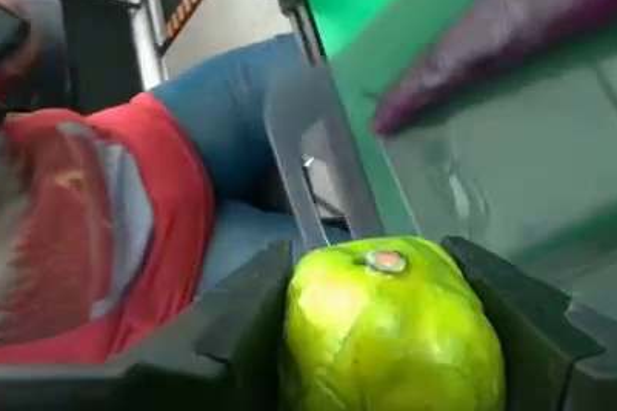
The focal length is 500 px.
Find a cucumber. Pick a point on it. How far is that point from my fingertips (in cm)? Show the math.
Where the fingertips would meet: at (379, 256), depth ≈ 10.9 cm
Cucumber: at (391, 342), depth ≈ 7.3 cm
Forward = object depth − fingertip depth = 7.3 − 10.9 = -3.6 cm
Right of the fingertips ≈ -0.2 cm
Down from the fingertips ≈ 0.6 cm
Total distance = √(forward² + right² + down²) = √((-3.6)² + (-0.2)² + 0.6²) = 3.7 cm
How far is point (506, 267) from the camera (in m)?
0.087
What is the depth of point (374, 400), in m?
0.073
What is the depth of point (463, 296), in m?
0.081
